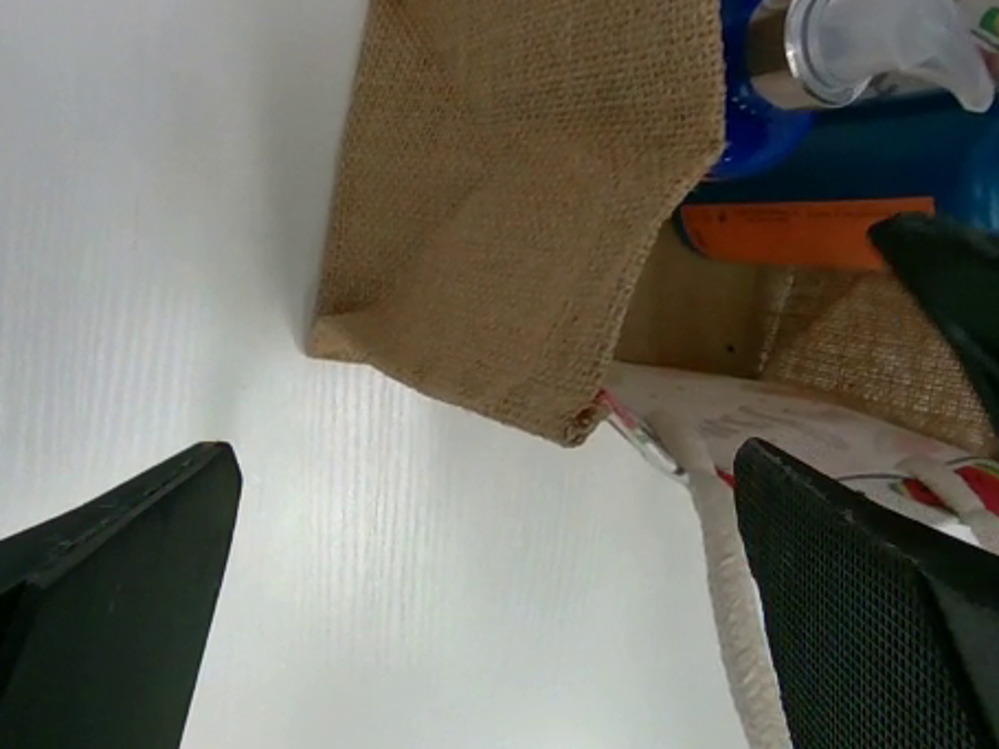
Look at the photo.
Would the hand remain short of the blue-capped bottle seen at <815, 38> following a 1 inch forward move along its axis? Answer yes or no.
yes
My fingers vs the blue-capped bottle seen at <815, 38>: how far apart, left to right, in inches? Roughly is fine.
right 3 inches
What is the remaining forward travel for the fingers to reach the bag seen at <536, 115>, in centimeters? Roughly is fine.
12 centimeters
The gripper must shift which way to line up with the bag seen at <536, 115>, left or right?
right
